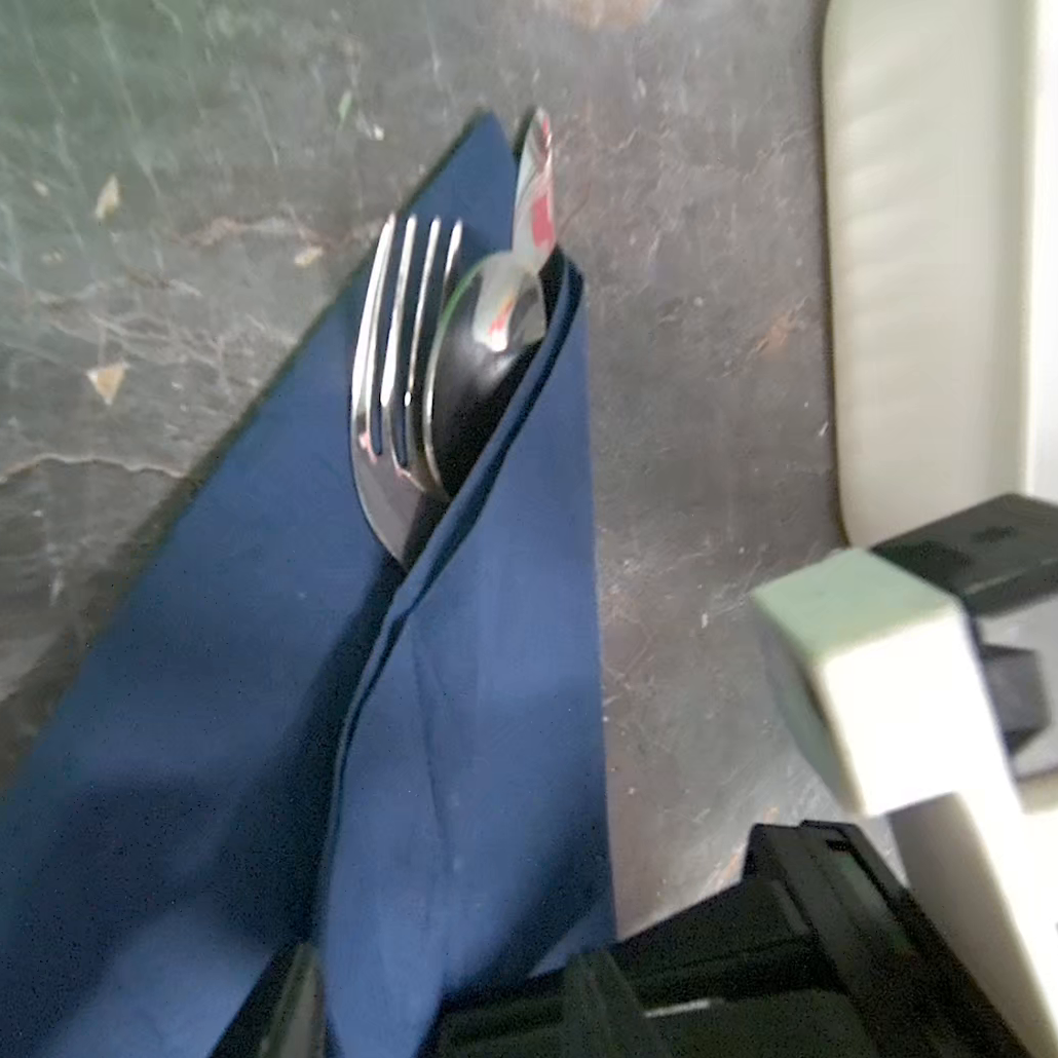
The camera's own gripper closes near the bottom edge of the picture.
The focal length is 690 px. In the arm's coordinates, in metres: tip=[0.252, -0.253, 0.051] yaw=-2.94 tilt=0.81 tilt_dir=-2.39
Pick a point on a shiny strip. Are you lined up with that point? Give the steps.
Shiny strip: pixel (535, 181)
Going straight down, the gripper lands at: (290, 892)
Gap right in the picture ≈ 0.067 m
Gap up in the picture ≈ 0.134 m
Picture right, in the arm's axes = (cos(yaw), sin(yaw)) = (cos(-2.94), sin(-2.94)) = (-0.980, -0.200)
Picture up, in the arm's axes = (-sin(yaw), cos(yaw)) = (0.200, -0.980)
Move = gap right · picture right + gap up · picture up = 0.067 · (-0.980, -0.200) + 0.134 · (0.200, -0.980) = (-0.039, -0.145) m
Goal = tip + move = (0.252, -0.253) + (-0.039, -0.145) = (0.213, -0.398) m
Length of the move = √((-0.039)² + (-0.145)²) = 0.150 m
Lined up (within 0.02 m)? 0.150 ≥ 0.02, so no
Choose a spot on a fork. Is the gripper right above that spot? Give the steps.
Fork: pixel (402, 352)
Going straight down, the gripper lands at: (290, 892)
Gap right in the picture ≈ 0.027 m
Gap up in the picture ≈ 0.091 m
Picture right, in the arm's axes = (cos(yaw), sin(yaw)) = (cos(-2.94), sin(-2.94)) = (-0.980, -0.200)
Picture up, in the arm's axes = (-sin(yaw), cos(yaw)) = (0.200, -0.980)
Move = gap right · picture right + gap up · picture up = 0.027 · (-0.980, -0.200) + 0.091 · (0.200, -0.980) = (-0.008, -0.095) m
Goal = tip + move = (0.252, -0.253) + (-0.008, -0.095) = (0.244, -0.348) m
Length of the move = √((-0.008)² + (-0.095)²) = 0.095 m
Lined up (within 0.02 m)? 0.095 ≥ 0.02, so no
